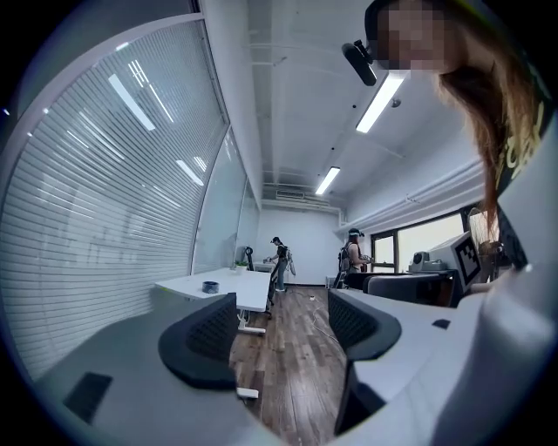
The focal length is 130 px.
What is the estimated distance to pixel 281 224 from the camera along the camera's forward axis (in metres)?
4.439

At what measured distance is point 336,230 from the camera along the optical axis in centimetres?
424.8

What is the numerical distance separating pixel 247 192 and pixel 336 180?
2.576m

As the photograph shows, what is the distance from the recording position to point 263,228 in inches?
172.19

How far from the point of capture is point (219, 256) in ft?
4.693

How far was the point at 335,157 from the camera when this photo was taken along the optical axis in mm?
2694

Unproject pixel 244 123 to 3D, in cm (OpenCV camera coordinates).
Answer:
(-53.5, -146.4, 161.4)

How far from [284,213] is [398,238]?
3428 mm

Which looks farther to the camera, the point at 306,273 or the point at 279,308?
the point at 306,273

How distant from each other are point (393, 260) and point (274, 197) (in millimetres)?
3949

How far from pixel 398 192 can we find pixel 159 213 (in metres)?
3.536

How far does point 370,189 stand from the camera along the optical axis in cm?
306.7

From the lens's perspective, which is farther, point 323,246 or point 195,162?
point 323,246

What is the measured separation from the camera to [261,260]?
161.32 inches

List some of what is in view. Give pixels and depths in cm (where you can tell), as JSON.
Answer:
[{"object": "desk", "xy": [229, 290]}, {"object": "tape", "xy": [210, 287], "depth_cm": 57.8}]

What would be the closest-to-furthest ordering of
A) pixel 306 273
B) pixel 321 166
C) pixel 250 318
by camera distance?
pixel 250 318 → pixel 321 166 → pixel 306 273

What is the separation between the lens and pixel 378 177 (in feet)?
9.040

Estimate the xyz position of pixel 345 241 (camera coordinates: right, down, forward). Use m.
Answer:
(2.131, 0.626, 4.052)
